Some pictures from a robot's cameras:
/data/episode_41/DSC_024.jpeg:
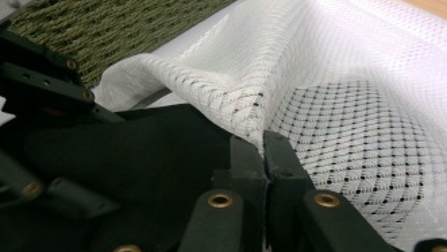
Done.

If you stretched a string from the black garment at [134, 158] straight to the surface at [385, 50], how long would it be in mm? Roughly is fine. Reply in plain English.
The 3D distance between the black garment at [134, 158] and the surface at [385, 50] comes to 269 millimeters.

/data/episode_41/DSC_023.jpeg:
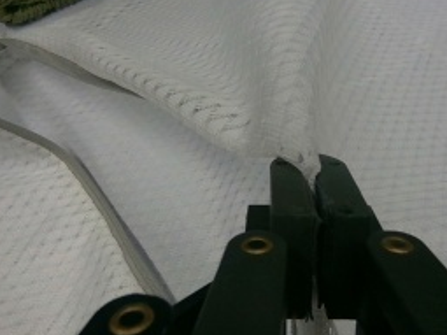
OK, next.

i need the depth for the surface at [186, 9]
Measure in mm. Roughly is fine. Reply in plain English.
The camera is separated from the surface at [186, 9] by 265 millimeters.

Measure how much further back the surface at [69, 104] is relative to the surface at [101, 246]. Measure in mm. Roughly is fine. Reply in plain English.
The surface at [69, 104] is farther from the camera than the surface at [101, 246] by 45 millimeters.

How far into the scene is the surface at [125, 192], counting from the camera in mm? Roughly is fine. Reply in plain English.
The z-distance from the camera to the surface at [125, 192] is 199 millimeters.

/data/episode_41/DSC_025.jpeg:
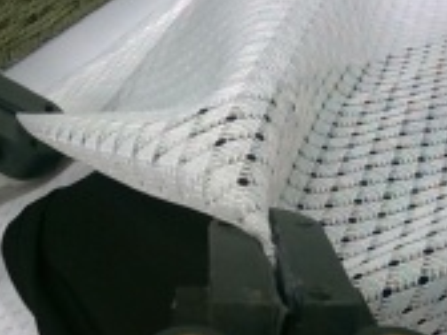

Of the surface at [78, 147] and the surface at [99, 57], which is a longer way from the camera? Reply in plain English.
Between the surface at [78, 147] and the surface at [99, 57], the greater distance from the camera belongs to the surface at [99, 57].

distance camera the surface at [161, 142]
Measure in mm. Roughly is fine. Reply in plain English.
The surface at [161, 142] appears at a camera distance of 126 millimeters.

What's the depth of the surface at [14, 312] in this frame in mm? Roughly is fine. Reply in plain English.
The surface at [14, 312] is at a depth of 225 millimeters.

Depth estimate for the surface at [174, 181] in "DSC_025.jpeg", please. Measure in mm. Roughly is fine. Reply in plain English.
The picture puts the surface at [174, 181] in "DSC_025.jpeg" at a depth of 117 millimeters.

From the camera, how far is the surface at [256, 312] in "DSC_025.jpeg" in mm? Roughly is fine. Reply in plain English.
Along the camera's viewing axis, the surface at [256, 312] in "DSC_025.jpeg" is 77 millimeters out.

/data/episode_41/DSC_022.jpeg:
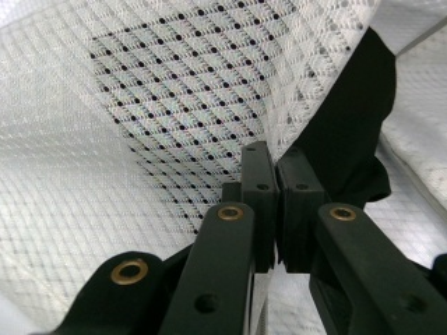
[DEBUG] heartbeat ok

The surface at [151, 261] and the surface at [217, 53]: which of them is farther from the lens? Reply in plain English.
Of the surface at [151, 261] and the surface at [217, 53], the more remote from the camera is the surface at [217, 53].

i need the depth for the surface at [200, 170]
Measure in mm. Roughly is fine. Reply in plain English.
The surface at [200, 170] appears at a camera distance of 138 millimeters.

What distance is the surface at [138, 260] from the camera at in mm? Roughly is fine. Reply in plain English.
The camera sees the surface at [138, 260] at a depth of 62 millimeters.

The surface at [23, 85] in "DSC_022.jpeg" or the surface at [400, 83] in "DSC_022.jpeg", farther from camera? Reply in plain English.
Comparing how far the surface at [23, 85] in "DSC_022.jpeg" and the surface at [400, 83] in "DSC_022.jpeg" are from the camera, the farther is the surface at [400, 83] in "DSC_022.jpeg".

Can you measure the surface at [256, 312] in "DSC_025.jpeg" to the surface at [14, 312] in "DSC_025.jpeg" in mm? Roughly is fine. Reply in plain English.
The segment joining the surface at [256, 312] in "DSC_025.jpeg" and the surface at [14, 312] in "DSC_025.jpeg" has a length of 177 millimeters.

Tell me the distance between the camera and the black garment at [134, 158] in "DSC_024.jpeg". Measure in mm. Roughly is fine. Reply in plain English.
From where the picture was taken, the black garment at [134, 158] in "DSC_024.jpeg" is about 175 millimeters away.

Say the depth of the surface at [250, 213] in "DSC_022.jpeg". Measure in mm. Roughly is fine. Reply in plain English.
In camera coordinates, the surface at [250, 213] in "DSC_022.jpeg" has a depth of 70 millimeters.

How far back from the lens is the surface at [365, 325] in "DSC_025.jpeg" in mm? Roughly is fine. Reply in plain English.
The distance between the lens and the surface at [365, 325] in "DSC_025.jpeg" is 76 millimeters.

